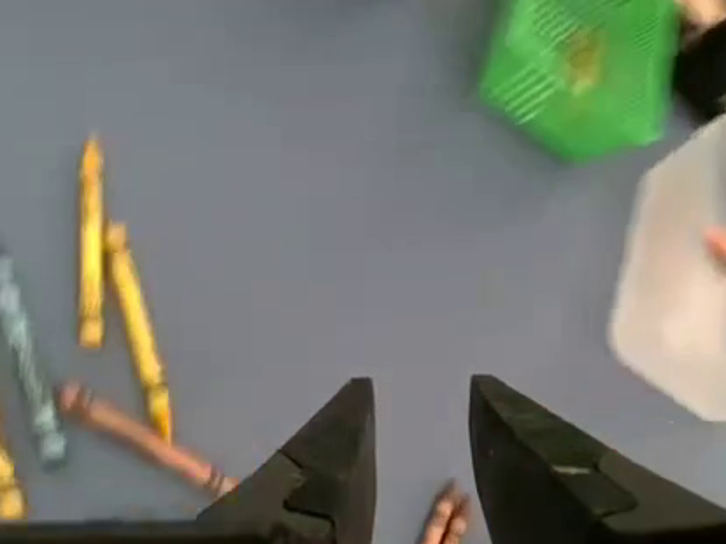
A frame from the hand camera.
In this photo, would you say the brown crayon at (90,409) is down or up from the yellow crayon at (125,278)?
down
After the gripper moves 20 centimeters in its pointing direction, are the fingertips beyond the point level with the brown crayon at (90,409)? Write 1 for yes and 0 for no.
1
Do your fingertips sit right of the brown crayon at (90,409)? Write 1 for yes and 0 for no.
1
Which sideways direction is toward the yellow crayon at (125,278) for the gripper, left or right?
left
